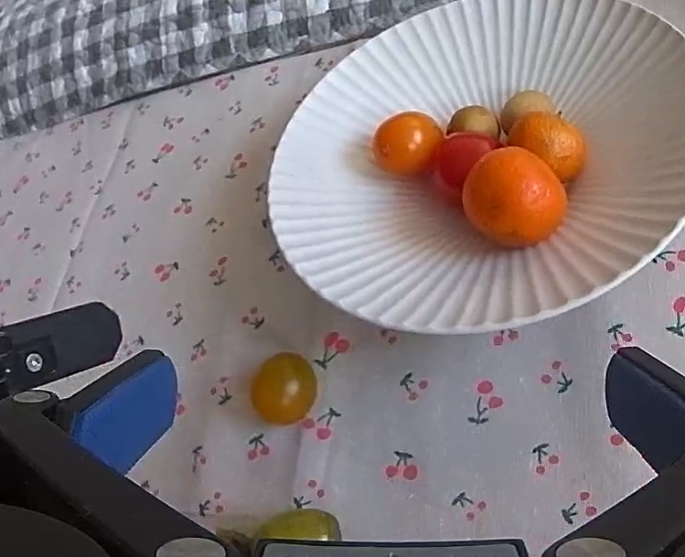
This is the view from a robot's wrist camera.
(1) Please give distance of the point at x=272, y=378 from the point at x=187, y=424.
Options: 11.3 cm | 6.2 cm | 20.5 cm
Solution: 6.2 cm
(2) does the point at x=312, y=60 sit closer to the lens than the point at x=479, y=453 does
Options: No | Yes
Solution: No
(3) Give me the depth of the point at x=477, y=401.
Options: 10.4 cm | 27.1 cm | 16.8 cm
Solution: 27.1 cm
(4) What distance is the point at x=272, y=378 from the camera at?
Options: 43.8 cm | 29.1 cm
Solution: 29.1 cm
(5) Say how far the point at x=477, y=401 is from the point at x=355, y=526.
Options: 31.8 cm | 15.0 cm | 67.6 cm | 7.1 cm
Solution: 7.1 cm
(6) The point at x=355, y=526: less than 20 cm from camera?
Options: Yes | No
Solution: No
